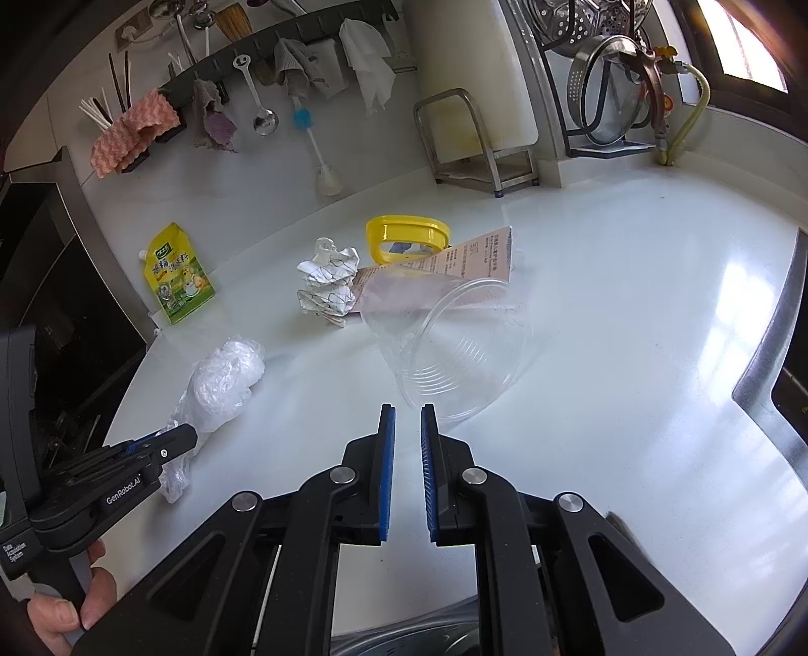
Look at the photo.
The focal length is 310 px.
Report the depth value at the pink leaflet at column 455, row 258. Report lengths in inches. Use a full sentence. The pink leaflet at column 455, row 258 lies at roughly 8.7 in from the camera.
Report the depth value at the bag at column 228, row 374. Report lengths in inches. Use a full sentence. The bag at column 228, row 374 lies at roughly 7.1 in from the camera.
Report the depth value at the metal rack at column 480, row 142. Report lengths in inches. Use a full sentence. The metal rack at column 480, row 142 lies at roughly 13.3 in from the camera.
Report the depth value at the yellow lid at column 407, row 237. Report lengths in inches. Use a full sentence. The yellow lid at column 407, row 237 lies at roughly 9.1 in from the camera.
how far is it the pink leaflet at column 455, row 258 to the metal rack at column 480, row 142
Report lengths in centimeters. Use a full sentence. The metal rack at column 480, row 142 lies at a distance from the pink leaflet at column 455, row 258 of about 24.2 cm.
